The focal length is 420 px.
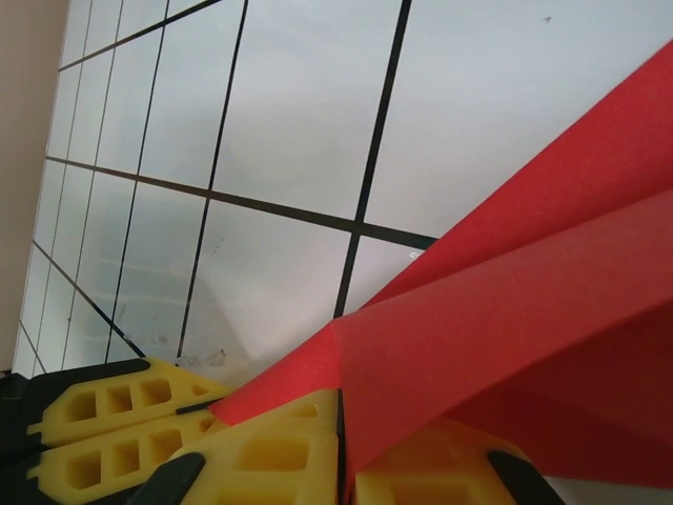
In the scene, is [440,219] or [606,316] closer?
[606,316]

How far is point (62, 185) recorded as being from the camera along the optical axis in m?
0.413

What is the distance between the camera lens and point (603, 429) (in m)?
0.072

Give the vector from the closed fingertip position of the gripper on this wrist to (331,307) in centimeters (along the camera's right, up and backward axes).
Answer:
(-0.4, 1.8, -4.5)

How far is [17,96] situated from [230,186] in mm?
517

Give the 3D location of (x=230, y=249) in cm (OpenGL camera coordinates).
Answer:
(-4.6, 0.3, -18.4)

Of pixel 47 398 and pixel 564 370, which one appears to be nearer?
pixel 564 370

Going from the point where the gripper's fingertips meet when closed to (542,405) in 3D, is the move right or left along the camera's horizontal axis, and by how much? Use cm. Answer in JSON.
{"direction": "right", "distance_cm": 3.5}

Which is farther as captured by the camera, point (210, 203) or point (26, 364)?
point (26, 364)

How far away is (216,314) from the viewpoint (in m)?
0.187

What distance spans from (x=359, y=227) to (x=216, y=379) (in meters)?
0.101

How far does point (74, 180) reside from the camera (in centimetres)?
38.2

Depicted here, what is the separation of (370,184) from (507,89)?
4.6 cm

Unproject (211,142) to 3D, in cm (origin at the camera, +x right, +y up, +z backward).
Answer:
(-6.1, 5.6, -20.4)

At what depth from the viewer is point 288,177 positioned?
0.524 ft

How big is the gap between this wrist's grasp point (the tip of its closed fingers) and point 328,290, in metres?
0.052

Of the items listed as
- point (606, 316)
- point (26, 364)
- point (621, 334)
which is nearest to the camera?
point (606, 316)

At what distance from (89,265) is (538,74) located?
1.107 feet

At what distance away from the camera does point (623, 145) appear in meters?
0.069

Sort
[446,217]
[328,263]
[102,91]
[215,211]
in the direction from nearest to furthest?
[446,217] → [328,263] → [215,211] → [102,91]

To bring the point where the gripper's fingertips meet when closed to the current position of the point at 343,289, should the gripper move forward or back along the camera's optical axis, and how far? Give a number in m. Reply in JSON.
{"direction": "forward", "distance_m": 0.042}

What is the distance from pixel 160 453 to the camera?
13.9 centimetres

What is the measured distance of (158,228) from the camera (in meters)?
0.241

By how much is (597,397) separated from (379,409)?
0.127 ft

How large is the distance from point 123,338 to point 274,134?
178mm

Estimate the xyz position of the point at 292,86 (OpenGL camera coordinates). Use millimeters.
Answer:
(-17, 67, -162)

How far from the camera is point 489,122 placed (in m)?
0.105
